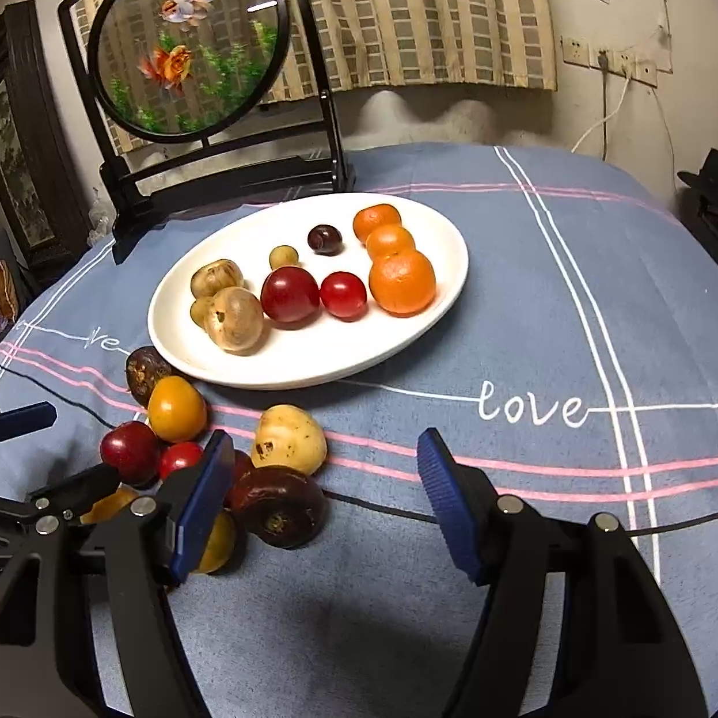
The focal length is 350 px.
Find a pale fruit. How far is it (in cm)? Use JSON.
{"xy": [289, 439], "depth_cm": 16.0}
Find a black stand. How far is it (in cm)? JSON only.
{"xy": [194, 56], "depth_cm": 30.5}
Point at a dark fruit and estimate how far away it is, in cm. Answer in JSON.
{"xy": [278, 505], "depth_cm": 13.5}
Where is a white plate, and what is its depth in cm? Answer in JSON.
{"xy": [390, 350], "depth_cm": 18.1}
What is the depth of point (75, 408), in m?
0.24
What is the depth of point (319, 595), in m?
0.13
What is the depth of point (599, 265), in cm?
22.3
